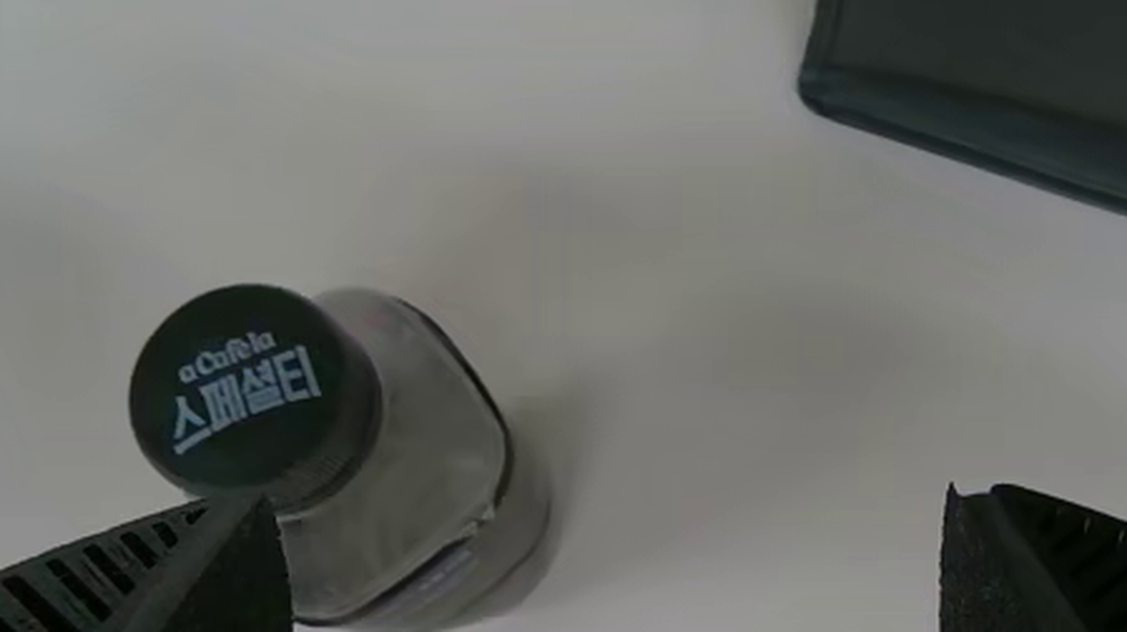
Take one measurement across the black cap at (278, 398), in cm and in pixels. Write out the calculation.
Physical size ≈ 4.2 cm
Opposite edges: (133, 372), (377, 416)
Apparent size = sqrt((377 - 133)^2 + (416 - 372)^2) = 248 px
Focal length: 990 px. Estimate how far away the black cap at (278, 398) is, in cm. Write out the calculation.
Depth = focal length * physical size / apparent size = 990 * 4.2 / 248 = 16.8 cm
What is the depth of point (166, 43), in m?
0.375
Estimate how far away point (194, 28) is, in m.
0.376
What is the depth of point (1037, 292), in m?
0.341
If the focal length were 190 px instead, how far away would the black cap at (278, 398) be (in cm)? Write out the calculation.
Depth = focal length * physical size / apparent size = 190 * 4.2 / 248 = 3.2 cm
